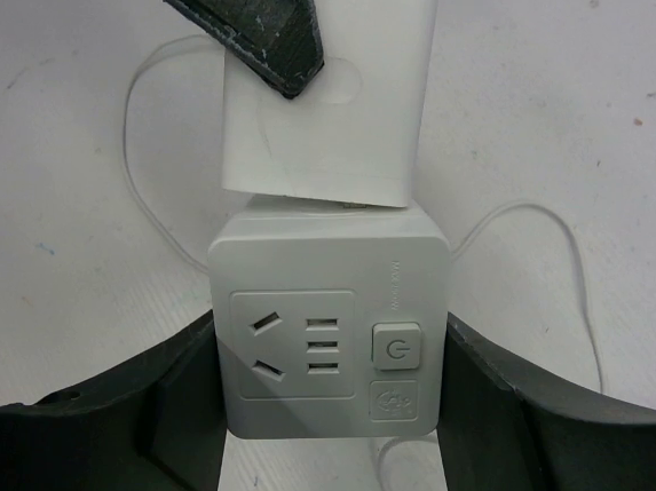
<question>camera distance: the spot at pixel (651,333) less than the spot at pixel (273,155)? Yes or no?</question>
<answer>No</answer>
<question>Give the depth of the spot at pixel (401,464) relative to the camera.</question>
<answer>Roughly 10.5 inches from the viewpoint.</answer>
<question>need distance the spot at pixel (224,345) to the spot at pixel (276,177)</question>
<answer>~1.7 inches</answer>
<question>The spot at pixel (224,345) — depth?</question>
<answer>4.4 inches, roughly.</answer>
